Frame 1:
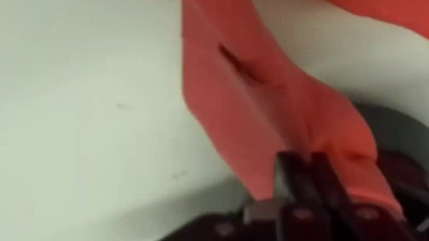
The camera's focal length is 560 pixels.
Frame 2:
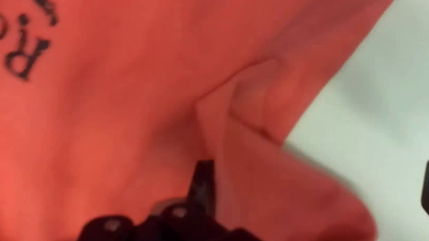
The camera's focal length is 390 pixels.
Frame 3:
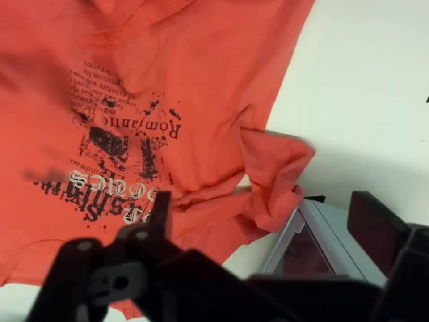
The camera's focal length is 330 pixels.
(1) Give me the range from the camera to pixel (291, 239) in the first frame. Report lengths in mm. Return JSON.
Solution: {"estimate_mm": 115}
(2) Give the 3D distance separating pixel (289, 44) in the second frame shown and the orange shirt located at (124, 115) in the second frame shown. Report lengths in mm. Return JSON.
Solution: {"estimate_mm": 77}
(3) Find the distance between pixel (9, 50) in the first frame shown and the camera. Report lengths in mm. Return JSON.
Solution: {"estimate_mm": 313}
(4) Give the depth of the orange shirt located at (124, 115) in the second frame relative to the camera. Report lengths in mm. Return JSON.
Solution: {"estimate_mm": 168}
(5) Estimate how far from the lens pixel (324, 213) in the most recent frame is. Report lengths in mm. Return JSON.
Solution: {"estimate_mm": 418}
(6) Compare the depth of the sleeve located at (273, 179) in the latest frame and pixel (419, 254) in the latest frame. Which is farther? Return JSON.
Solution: {"estimate": "sleeve located at (273, 179) in the latest frame"}
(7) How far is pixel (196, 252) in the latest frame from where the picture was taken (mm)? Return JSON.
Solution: {"estimate_mm": 99}
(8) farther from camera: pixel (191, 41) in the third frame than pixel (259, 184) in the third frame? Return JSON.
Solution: {"estimate": false}
